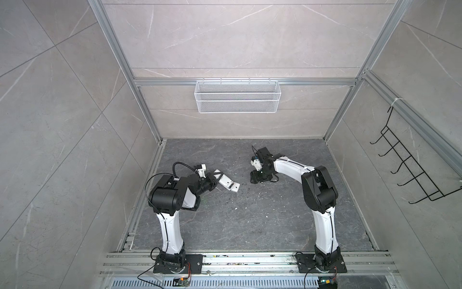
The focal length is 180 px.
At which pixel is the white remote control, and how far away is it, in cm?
(225, 180), 94.1 cm
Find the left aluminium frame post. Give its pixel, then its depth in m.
(115, 36), 0.777 m
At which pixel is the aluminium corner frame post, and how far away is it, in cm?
(383, 39), 78.0 cm
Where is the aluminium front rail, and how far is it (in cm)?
(251, 264), 76.1 cm
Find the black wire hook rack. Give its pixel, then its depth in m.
(387, 133), 0.781 m
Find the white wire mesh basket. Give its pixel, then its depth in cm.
(264, 98), 89.9 cm
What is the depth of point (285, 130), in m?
1.22
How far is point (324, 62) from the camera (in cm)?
87.4
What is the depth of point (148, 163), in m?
1.15
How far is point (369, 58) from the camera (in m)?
0.85
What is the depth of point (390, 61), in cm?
76.2
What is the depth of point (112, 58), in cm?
81.3
